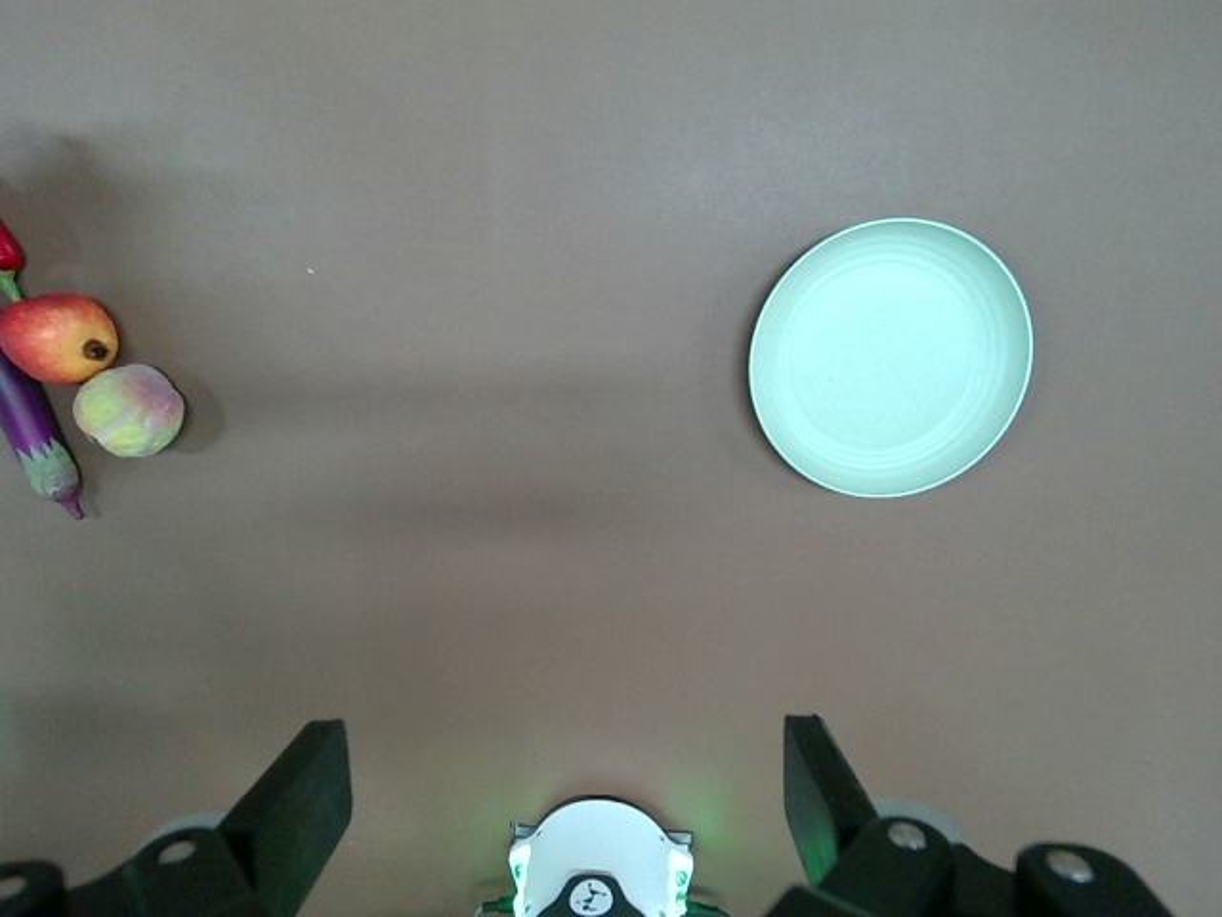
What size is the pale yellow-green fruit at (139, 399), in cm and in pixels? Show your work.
Actual size ≈ 7.4 cm
Edges: (97, 442), (163, 376)
Size in pixels = √((163 − 97)² + (442 − 376)²) = 93 px
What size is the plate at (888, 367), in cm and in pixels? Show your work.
Actual size ≈ 22.3 cm
Edges: (749, 358), (1032, 358)
Size in pixels = 1032 − 749 = 283 px
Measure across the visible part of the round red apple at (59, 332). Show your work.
Actual size ≈ 7.4 cm
Edges: (59, 293), (59, 383)
Size in pixels = 383 − 293 = 90 px
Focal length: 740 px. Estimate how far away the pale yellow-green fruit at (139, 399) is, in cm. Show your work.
Depth = focal length × actual size ÷ size in pixels = 740 × 7.4 ÷ 93 = 58.9 cm
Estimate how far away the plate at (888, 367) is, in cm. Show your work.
Depth = focal length × actual size ÷ size in pixels = 740 × 22.3 ÷ 283 = 58.3 cm
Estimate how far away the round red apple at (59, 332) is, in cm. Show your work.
Depth = focal length × actual size ÷ size in pixels = 740 × 7.4 ÷ 90 = 60.8 cm
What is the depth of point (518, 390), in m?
0.636
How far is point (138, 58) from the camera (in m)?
0.581
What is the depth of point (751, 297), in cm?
60.3
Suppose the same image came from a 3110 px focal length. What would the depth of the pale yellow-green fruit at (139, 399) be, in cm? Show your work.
Depth = focal length × actual size ÷ size in pixels = 3110 × 7.4 ÷ 93 = 247.5 cm
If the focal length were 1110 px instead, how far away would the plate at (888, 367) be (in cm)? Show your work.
Depth = focal length × actual size ÷ size in pixels = 1110 × 22.3 ÷ 283 = 87.5 cm
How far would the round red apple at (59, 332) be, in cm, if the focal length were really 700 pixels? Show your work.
Depth = focal length × actual size ÷ size in pixels = 700 × 7.4 ÷ 90 = 57.6 cm
